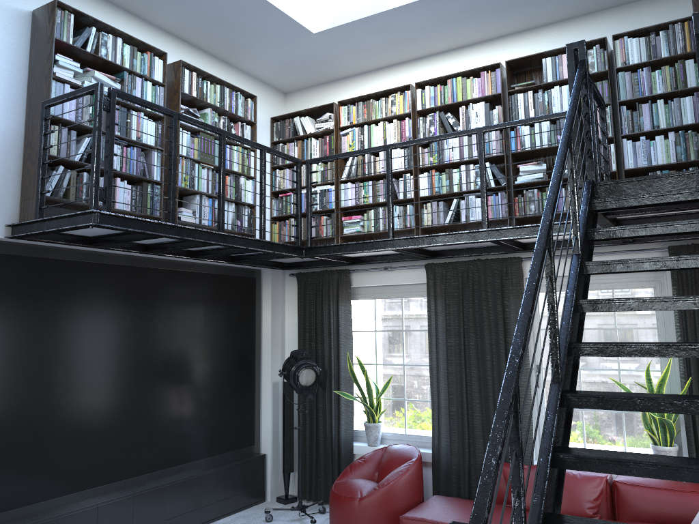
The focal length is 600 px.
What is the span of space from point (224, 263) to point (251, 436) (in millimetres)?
1849

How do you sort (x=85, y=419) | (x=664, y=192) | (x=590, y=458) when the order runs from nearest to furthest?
(x=590, y=458) < (x=664, y=192) < (x=85, y=419)

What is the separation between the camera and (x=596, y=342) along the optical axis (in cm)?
234

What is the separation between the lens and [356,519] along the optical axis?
4.94m

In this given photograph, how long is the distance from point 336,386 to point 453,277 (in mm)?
1665

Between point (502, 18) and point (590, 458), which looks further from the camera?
point (502, 18)

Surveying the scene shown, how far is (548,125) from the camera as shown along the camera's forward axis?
5.22m

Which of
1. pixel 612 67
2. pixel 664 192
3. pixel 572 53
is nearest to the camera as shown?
pixel 664 192

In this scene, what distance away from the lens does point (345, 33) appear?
571 cm

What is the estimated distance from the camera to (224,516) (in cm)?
576

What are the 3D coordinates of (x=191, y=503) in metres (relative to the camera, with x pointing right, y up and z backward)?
(-1.42, -2.40, -5.44)

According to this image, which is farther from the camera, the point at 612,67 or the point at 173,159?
the point at 612,67

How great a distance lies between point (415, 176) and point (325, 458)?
300 cm

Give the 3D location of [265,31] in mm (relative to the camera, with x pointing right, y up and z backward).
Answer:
(-781, 1926, -5653)

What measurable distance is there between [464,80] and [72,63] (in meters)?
3.36

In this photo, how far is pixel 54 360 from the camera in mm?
4533

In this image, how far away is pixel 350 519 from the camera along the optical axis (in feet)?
16.3

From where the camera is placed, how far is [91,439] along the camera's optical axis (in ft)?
15.5

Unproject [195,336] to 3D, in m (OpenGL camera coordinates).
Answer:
(-1.47, -0.94, -5.76)

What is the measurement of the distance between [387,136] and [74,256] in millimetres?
3078

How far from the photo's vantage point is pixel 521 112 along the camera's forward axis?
211 inches

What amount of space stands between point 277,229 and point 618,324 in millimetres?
3525

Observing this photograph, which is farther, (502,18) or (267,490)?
(267,490)
